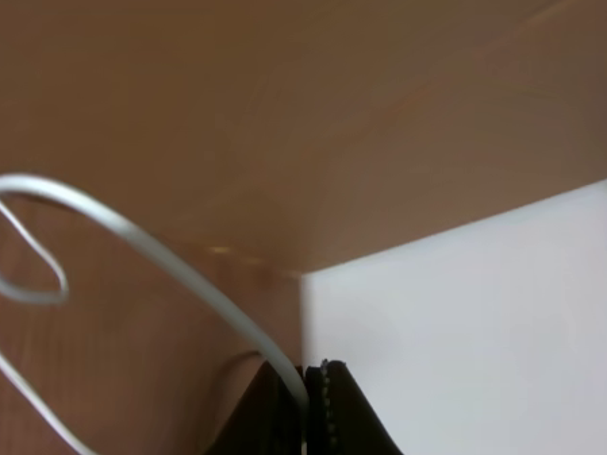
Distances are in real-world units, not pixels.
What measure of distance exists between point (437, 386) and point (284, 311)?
21.3 cm

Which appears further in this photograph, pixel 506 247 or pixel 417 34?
pixel 506 247

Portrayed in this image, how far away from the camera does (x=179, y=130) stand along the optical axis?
1.005 feet

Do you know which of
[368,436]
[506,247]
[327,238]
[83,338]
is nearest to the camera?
[368,436]

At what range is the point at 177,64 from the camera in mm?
250

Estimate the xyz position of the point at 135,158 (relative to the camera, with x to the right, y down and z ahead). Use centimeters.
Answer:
(-12.8, -5.3, 33.5)

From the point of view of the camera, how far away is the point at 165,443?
398mm

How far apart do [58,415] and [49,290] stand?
9.9 cm

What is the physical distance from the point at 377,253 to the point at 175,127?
0.307 m

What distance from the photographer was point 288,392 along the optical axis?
8.2cm

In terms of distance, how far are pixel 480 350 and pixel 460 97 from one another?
25.4 centimetres

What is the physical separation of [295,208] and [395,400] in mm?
230

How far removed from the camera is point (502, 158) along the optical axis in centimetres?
36.3

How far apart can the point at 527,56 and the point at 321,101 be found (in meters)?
0.129

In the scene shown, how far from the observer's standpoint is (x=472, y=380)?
1.383 ft

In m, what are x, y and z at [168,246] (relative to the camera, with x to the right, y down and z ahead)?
(-0.142, 0.020, 0.461)

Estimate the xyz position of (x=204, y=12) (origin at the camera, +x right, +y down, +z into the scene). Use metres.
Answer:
(-0.050, -0.109, 0.222)

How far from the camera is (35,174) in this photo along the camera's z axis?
13.64 inches

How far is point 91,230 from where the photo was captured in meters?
0.406

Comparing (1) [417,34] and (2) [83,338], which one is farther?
(2) [83,338]

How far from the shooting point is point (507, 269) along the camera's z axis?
434mm

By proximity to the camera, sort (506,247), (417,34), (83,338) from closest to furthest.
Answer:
(417,34) → (83,338) → (506,247)

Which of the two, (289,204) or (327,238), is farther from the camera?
(327,238)
